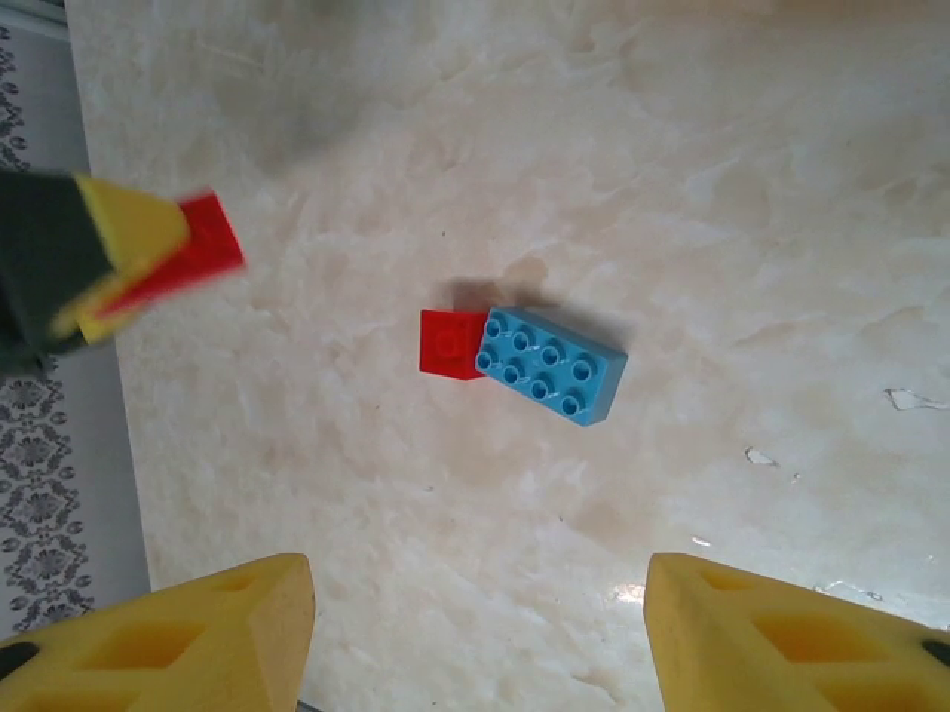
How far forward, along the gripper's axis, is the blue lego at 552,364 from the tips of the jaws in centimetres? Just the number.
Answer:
15.4
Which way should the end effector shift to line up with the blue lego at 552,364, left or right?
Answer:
right
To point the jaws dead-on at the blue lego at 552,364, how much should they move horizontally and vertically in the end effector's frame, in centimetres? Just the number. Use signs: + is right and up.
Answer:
3.3, -3.6
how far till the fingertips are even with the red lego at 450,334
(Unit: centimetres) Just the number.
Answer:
19.3
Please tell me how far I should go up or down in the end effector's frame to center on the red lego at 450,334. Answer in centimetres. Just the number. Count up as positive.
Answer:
-3.9
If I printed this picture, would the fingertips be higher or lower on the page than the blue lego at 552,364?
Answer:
lower
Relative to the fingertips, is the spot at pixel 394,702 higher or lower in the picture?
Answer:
lower
